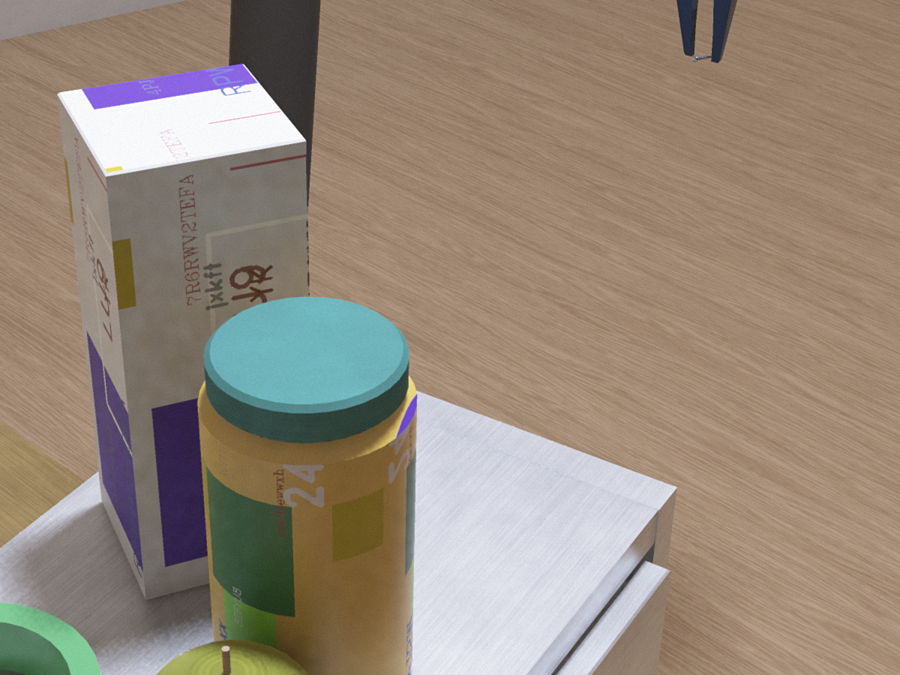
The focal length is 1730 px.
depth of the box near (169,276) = 59.3 cm
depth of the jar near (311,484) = 54.5 cm
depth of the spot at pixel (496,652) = 64.6 cm
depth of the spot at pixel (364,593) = 57.8 cm
